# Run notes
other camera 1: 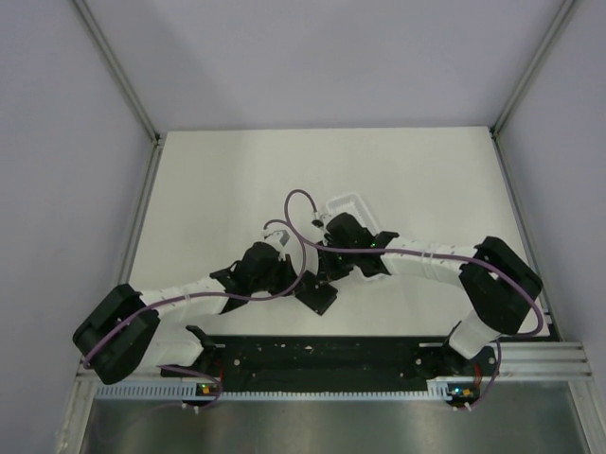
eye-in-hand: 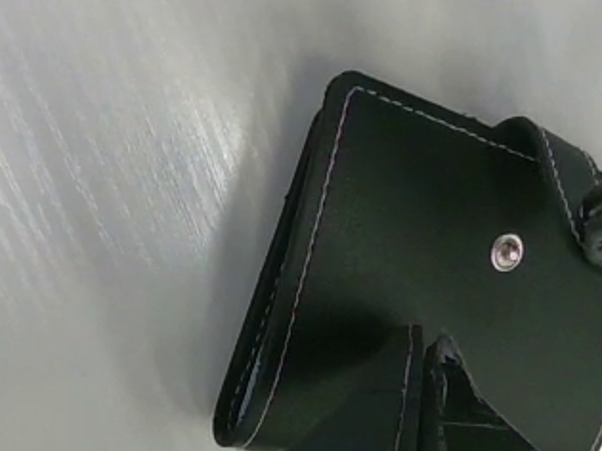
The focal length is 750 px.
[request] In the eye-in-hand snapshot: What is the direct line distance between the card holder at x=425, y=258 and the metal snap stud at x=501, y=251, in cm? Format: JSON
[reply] {"answer_cm": 2.0}
